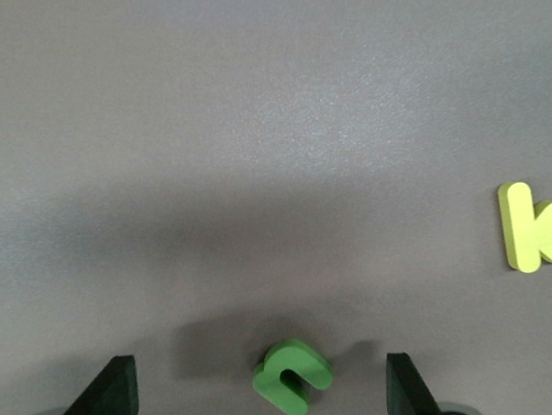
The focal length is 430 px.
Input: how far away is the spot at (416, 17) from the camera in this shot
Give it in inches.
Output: It's about 6.0 in away.
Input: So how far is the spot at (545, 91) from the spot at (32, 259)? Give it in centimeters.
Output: My estimate is 20.2 cm.
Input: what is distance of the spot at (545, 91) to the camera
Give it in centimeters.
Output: Somewhere near 15.4 cm.
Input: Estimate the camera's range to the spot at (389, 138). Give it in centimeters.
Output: Roughly 15.6 cm from the viewpoint.
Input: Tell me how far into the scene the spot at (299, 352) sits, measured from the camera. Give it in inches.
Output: Maybe 6.1 in.
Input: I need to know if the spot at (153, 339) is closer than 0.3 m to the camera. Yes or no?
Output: yes
